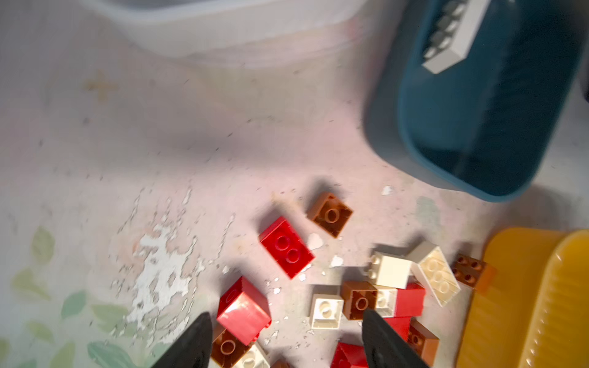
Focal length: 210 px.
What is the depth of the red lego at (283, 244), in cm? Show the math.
Real size ≈ 5.1 cm
Endpoints: (269, 226), (303, 268)
Size in the image = sqrt((303 - 269)^2 + (268 - 226)^2) = 54 px
Distance from the camera = focal length * real size / size in the image = 210 * 5.1 / 54 = 19.8 cm
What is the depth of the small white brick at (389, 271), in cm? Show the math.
Real size ≈ 4.3 cm
Endpoints: (370, 266), (408, 276)
Size in the image = sqrt((408 - 370)^2 + (276 - 266)^2) = 39 px
Distance from the camera = focal length * real size / size in the image = 210 * 4.3 / 39 = 23.2 cm
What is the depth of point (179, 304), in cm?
20.2
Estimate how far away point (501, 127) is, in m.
0.22
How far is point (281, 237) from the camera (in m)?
0.20
